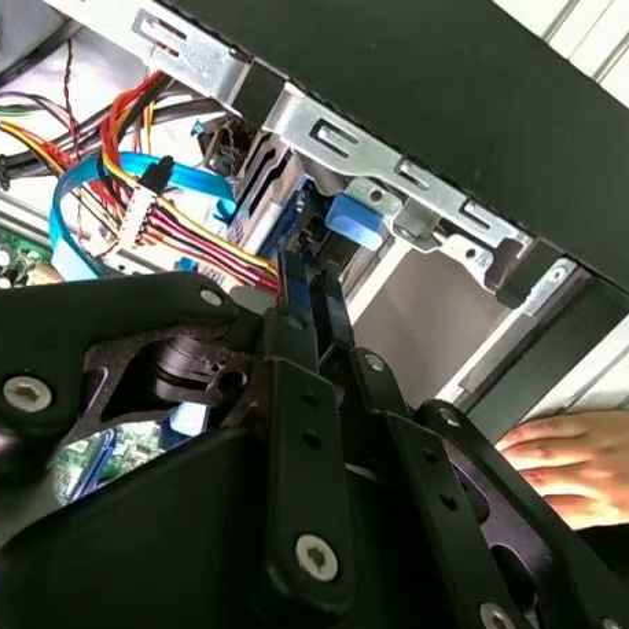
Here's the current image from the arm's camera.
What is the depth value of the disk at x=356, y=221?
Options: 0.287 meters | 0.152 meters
0.152 meters

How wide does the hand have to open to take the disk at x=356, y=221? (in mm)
10 millimeters

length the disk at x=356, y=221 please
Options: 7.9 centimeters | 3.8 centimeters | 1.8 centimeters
1.8 centimeters

